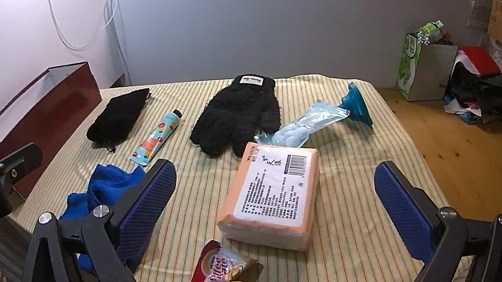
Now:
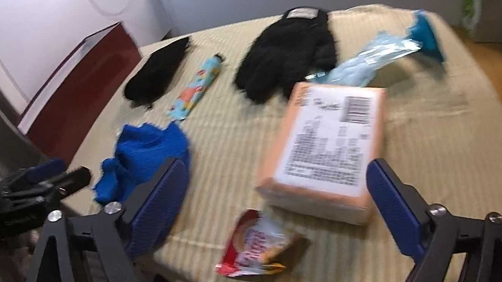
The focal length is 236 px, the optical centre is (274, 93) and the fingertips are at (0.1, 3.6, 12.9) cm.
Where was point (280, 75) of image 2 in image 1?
[232, 135]
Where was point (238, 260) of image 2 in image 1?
out of view
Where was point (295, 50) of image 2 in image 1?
[244, 114]
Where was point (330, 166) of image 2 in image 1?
[276, 206]
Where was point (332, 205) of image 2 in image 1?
[280, 233]
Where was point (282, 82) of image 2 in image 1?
[232, 141]
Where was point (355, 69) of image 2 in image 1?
[294, 132]
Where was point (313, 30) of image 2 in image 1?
[260, 97]
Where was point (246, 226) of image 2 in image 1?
[210, 255]
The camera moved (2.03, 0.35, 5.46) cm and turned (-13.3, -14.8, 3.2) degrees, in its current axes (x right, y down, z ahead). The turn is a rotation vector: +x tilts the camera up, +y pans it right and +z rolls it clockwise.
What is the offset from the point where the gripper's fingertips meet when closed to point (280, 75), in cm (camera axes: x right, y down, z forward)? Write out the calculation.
Same point in image 1: (232, 135)
Lens distortion: too large to triangulate
Depth by eye ≈ 27.0 cm
Right of the camera = (x − centre x) × depth ÷ focal length = (280 − 274) × 27.0 ÷ 236 = 0.7 cm
Down from the camera = (y − centre y) × depth ÷ focal length = (75 − 93) × 27.0 ÷ 236 = -2.1 cm
Offset = (right, down, depth) − fingertips = (0.7, -2.1, 27.0) − (0.1, 3.6, 12.9) = (0.6, -5.7, 14.1) cm
Between the fingers? no
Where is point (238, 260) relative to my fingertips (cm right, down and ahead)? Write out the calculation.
Same point in image 1: out of view, so can't triangulate
Depth by eye ≈ 14.6 cm
Right of the camera ≈ -2.8 cm
Down from the camera ≈ 12.8 cm
Offset = (right, down, depth) − fingertips = (-2.8, 12.8, 14.6) − (0.1, 3.6, 12.9) = (-2.9, 9.2, 1.7) cm
Between the fingers? no
